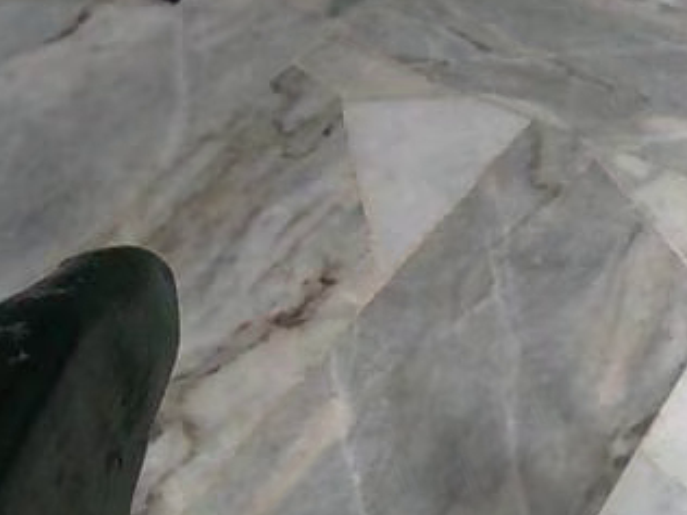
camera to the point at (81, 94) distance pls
1.077 m

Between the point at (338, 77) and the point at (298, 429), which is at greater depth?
The point at (338, 77)

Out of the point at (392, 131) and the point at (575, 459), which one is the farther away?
The point at (392, 131)

